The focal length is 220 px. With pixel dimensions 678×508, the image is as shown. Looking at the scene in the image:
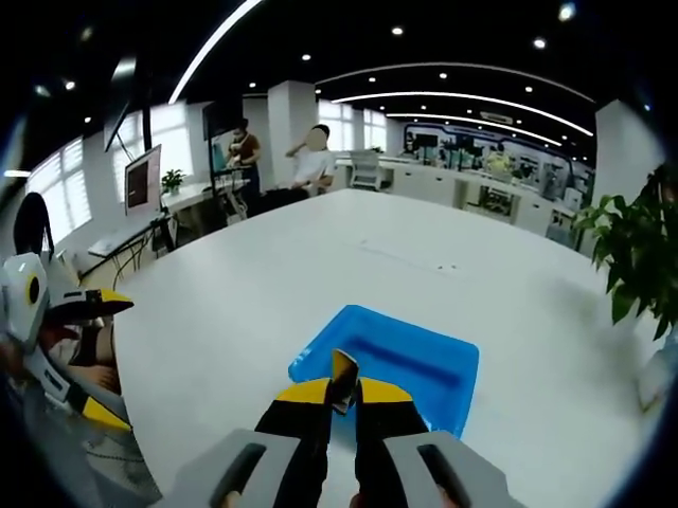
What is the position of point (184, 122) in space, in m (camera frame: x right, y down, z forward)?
(-2.802, -2.641, 2.597)

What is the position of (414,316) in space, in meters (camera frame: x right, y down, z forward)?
(0.112, 0.072, 0.325)

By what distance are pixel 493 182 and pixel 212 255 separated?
2700mm

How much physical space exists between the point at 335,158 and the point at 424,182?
1026mm

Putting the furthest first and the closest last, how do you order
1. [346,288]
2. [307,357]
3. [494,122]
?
[494,122] → [346,288] → [307,357]

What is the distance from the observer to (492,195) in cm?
344.7

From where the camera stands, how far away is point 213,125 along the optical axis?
49.76 inches

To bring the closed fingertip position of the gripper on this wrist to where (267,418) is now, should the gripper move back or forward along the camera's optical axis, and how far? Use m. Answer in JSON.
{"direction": "back", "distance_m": 0.066}

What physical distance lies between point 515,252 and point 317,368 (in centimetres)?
62.1

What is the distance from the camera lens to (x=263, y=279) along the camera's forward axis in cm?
42.1

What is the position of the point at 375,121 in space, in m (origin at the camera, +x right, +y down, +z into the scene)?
(0.960, -4.206, 5.280)

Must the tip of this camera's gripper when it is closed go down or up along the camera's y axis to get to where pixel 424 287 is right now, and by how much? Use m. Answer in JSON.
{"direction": "up", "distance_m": 0.029}

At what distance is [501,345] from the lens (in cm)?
25.5

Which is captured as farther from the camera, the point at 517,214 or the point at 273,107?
the point at 273,107

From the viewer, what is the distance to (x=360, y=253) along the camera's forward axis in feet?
1.648

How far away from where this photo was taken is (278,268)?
45.8 cm

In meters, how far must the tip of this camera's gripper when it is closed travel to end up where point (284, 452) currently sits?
0.085

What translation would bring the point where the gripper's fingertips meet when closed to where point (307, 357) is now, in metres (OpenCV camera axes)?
(-0.038, 0.027, 0.088)

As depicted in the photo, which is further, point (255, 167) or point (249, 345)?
point (255, 167)

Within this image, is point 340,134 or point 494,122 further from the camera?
point 340,134

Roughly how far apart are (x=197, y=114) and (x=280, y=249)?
14.117ft

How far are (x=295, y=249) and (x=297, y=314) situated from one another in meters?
0.232

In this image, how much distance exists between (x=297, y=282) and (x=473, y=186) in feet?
13.200

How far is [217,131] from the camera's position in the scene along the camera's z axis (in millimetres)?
1289

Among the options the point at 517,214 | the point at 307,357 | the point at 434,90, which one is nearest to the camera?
the point at 307,357

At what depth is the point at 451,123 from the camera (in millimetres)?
4359

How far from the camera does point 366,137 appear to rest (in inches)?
211.83
